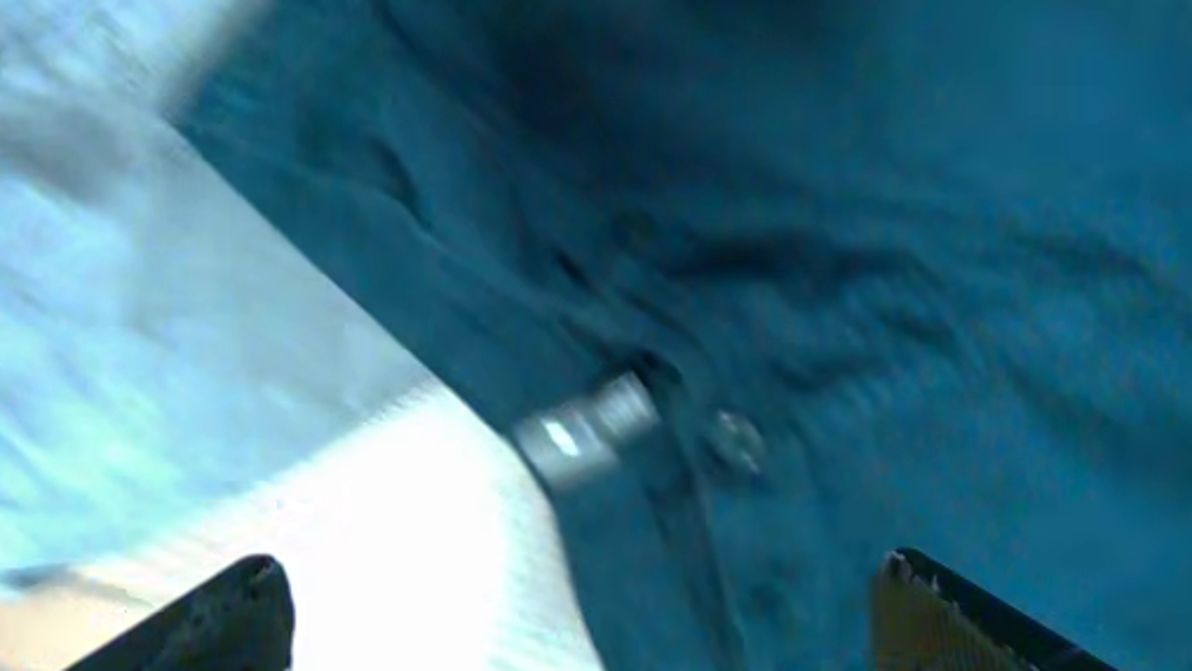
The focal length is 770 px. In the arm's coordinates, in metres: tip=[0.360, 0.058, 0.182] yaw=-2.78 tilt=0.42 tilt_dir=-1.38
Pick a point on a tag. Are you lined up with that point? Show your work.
Tag: at (590, 428)
Going straight down, the gripper lands at: (539, 392)
Offset right in the image ≈ 0.019 m
Offset up in the image ≈ -0.014 m
Image right, in the arm's axes = (cos(yaw), sin(yaw)) = (cos(-2.78), sin(-2.78)) = (-0.935, -0.354)
Image up, in the arm's axes = (-sin(yaw), cos(yaw)) = (0.354, -0.935)
Move = offset right × image right + offset up × image up = 0.019 × (-0.935, -0.354) + (-0.014) × (0.354, -0.935) = (-0.023, 0.006) m
New position = tip + move = (0.360, 0.058) + (-0.023, 0.006) = (0.337, 0.064) m
Distance to move = √((-0.023)² + 0.006²) = 0.024 m
Lined up (within 0.02 m)? 0.024 ≥ 0.02, so no
